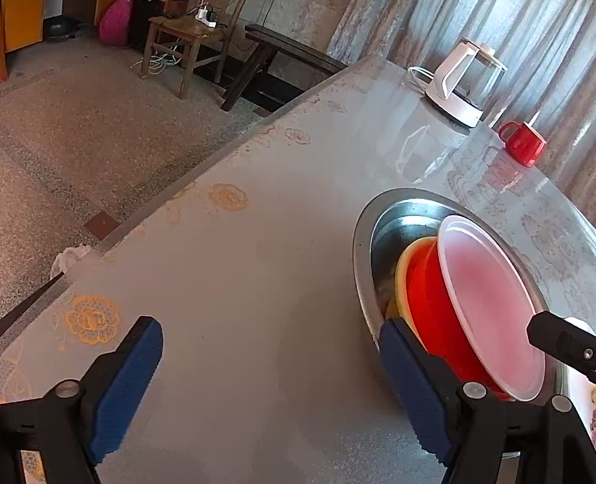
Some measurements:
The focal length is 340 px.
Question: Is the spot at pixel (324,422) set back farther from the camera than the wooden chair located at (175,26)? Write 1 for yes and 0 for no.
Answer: 0

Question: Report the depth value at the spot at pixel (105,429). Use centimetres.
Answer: Roughly 6.0 centimetres.

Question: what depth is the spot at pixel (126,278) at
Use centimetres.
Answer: It's about 15.6 centimetres away.

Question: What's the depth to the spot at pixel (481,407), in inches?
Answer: Around 2.6 inches.

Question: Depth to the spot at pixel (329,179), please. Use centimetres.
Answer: 28.2 centimetres or so.

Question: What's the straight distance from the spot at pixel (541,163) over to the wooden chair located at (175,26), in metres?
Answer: Approximately 2.247 metres.

